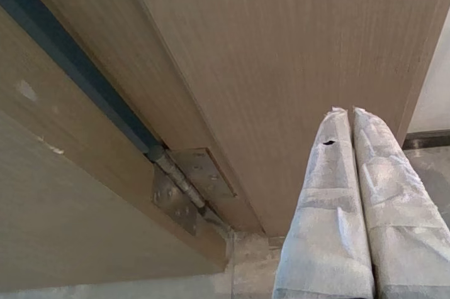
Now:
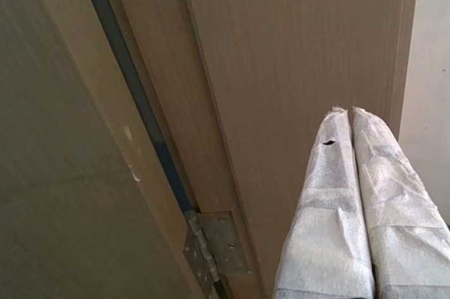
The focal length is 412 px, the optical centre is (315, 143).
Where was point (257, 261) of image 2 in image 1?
[244, 192]
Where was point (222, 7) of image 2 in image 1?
out of view
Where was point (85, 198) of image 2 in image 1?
out of view
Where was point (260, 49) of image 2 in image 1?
out of view
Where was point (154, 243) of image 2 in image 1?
[110, 204]
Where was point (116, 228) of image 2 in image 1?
[55, 194]
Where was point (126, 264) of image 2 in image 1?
[82, 220]
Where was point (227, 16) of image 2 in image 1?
out of view
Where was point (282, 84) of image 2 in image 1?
[257, 6]
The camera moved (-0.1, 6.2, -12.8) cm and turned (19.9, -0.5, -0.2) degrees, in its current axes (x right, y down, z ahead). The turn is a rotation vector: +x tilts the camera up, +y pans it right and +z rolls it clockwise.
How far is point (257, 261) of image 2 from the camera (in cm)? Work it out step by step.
Match in image 1: (244, 192)
Lens distortion: small
With the camera's turn undone = (244, 192) rotated by (-19.9, 0.5, 0.2) degrees = (240, 350)
Disparity in y = 350 - 261 = 89 px
Pixels from centre = 350 - 143 = 207 px
Depth = (focal length × move down - pixels from centre × move ahead) / disparity = (412 × 6.2 - 207 × (-12.8)) / 89 = (2554.4 - (-2649.6)) / 89 = 5204 / 89 = 58.5 cm
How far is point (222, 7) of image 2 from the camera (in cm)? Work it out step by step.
Match in image 1: out of view, so can't triangulate
Depth by eye ≈ 33.6 cm
